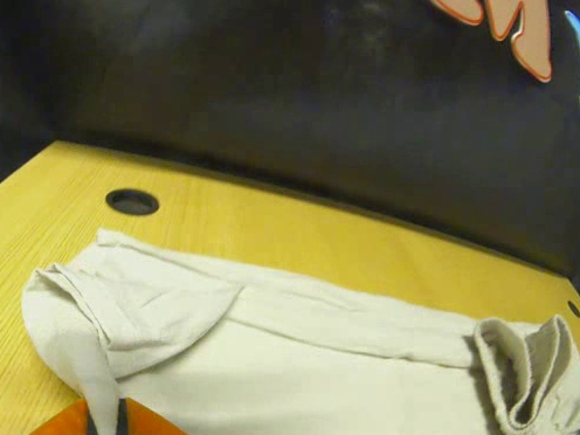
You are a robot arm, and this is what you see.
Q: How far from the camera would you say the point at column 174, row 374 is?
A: 177 mm
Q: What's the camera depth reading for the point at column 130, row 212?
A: 319 mm
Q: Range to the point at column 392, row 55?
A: 390 mm
